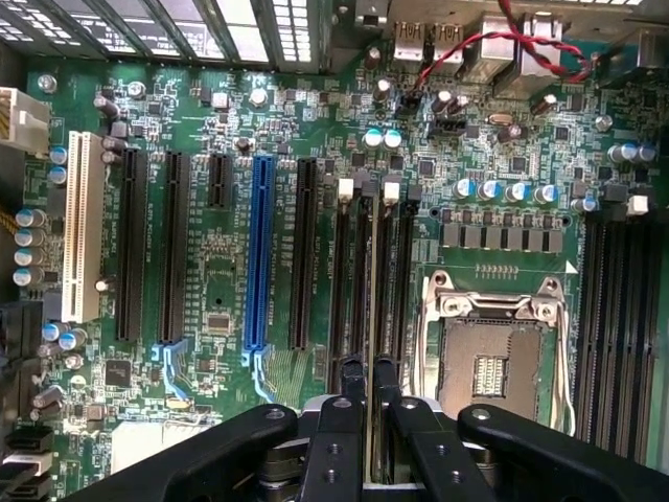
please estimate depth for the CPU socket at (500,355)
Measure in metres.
0.20
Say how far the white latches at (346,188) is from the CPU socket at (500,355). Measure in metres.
0.11
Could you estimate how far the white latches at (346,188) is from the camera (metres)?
0.18
